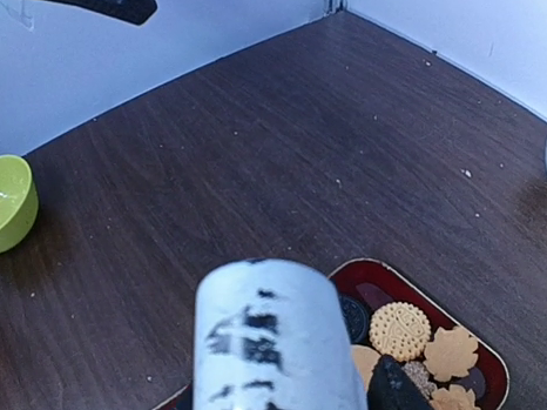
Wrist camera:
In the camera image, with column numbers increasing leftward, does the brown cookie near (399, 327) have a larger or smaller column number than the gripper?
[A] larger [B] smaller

[B] smaller

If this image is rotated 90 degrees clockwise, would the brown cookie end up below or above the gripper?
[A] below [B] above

[A] below

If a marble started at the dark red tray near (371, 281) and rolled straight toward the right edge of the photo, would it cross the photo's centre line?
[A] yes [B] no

[B] no

